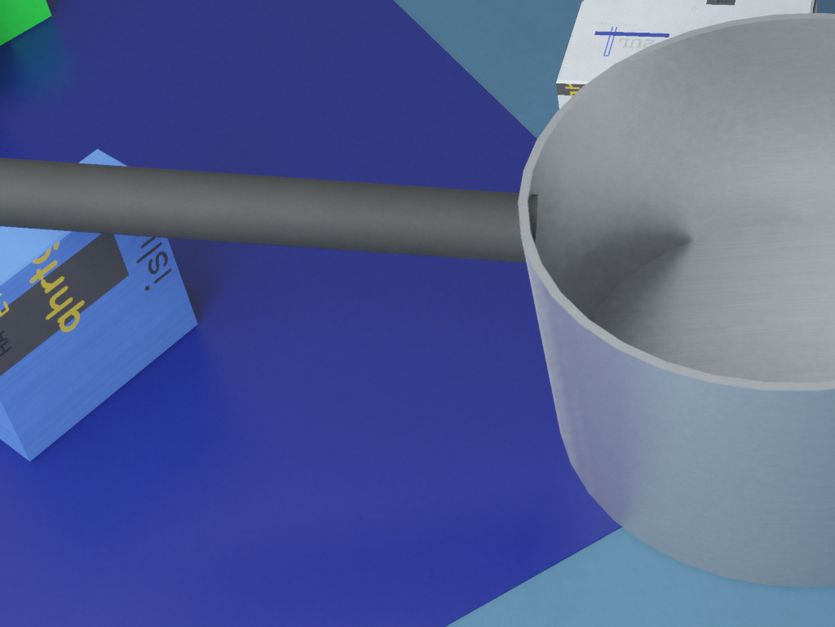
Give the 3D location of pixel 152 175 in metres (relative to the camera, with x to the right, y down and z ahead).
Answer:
(-0.083, -0.043, 0.567)

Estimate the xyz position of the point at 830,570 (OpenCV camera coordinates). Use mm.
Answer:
(127, 79, 553)

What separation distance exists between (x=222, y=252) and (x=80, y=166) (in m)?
0.15

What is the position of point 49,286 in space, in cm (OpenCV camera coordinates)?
(-12.7, -0.9, 61.9)

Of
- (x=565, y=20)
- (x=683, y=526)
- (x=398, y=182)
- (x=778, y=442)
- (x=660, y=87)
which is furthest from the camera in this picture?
(x=565, y=20)

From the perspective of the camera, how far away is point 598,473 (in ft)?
1.90

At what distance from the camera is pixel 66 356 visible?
0.64 m

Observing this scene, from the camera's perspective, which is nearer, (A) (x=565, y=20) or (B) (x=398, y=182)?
(B) (x=398, y=182)

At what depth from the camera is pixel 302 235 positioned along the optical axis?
565mm

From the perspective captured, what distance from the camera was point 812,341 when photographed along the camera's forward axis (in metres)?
0.62

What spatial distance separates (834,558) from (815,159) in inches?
6.41

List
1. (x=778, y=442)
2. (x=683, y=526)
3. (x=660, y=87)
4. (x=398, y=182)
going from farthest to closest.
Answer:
(x=398, y=182) > (x=660, y=87) > (x=683, y=526) > (x=778, y=442)

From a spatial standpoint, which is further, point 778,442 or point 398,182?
point 398,182

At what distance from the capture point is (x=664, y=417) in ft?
1.71

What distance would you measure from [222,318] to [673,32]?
20.1 cm

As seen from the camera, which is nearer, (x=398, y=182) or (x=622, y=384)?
(x=622, y=384)

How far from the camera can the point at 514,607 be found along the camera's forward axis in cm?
57.3

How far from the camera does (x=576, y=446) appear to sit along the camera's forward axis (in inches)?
23.11

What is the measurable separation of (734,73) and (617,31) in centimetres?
6.6

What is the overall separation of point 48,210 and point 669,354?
0.22 metres

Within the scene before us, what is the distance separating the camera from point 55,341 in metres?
0.63

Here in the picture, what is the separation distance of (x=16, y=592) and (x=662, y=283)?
0.25 m

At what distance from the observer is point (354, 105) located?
76.4 centimetres
